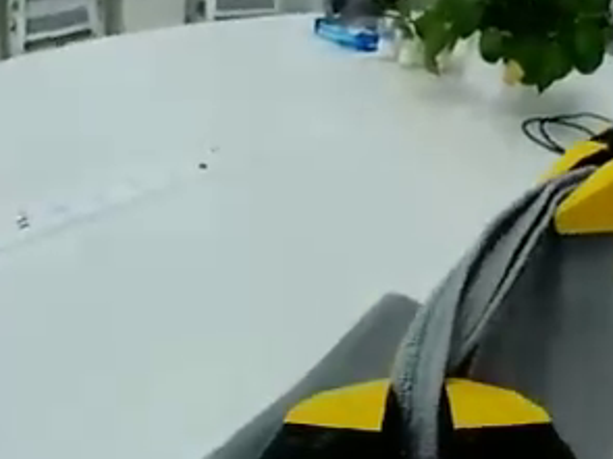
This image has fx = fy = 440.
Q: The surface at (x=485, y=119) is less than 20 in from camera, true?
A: No
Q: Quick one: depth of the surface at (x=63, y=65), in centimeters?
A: 67.6
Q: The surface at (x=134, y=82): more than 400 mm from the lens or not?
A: Yes
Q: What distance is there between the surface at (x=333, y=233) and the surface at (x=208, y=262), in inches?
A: 4.4
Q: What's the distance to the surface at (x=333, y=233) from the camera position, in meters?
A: 0.383
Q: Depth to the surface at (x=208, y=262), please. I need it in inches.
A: 13.6
